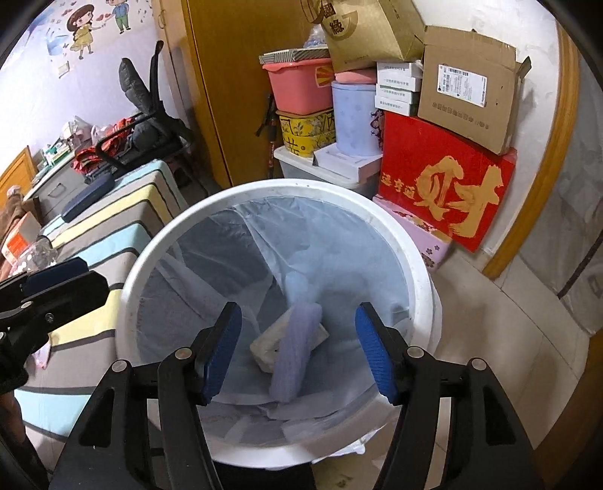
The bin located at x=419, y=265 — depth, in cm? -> 14.2 cm
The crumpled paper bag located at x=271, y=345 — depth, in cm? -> 24.3 cm
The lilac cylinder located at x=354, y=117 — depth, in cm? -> 62.2 cm
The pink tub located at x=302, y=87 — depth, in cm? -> 62.4 cm
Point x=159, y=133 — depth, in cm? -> 71.4 cm
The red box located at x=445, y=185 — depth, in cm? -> 52.1 cm
